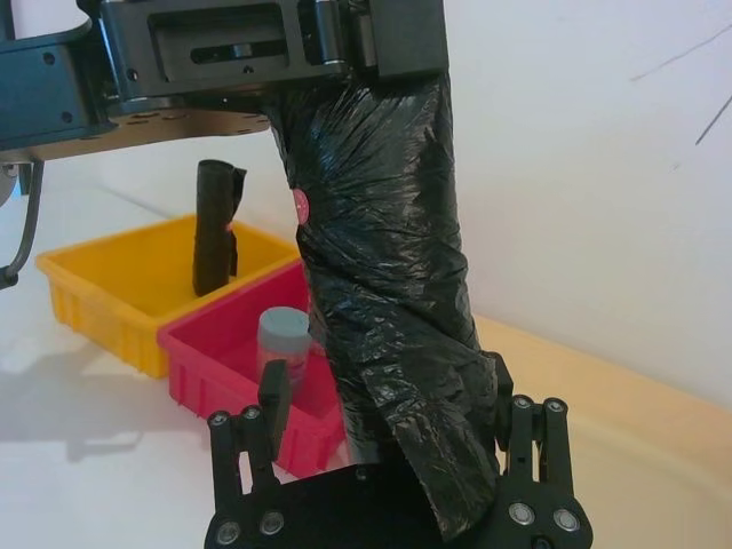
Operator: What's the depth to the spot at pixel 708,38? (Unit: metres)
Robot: about 0.380 metres
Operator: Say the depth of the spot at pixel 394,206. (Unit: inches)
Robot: about 4.6 inches
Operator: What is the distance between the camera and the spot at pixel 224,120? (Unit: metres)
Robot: about 0.126 metres
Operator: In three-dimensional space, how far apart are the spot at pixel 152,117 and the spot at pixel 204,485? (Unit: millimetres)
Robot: about 315 millimetres
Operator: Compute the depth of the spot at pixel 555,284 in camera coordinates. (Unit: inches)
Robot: about 20.0 inches
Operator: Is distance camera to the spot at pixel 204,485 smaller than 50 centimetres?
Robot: yes
